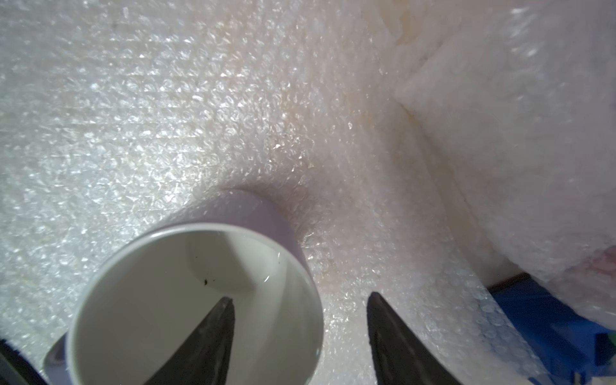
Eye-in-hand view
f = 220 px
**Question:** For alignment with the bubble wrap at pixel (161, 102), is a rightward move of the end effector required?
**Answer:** No

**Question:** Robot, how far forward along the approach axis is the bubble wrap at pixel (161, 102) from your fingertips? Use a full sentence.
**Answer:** To be level with the bubble wrap at pixel (161, 102), the gripper must still advance 86 millimetres.

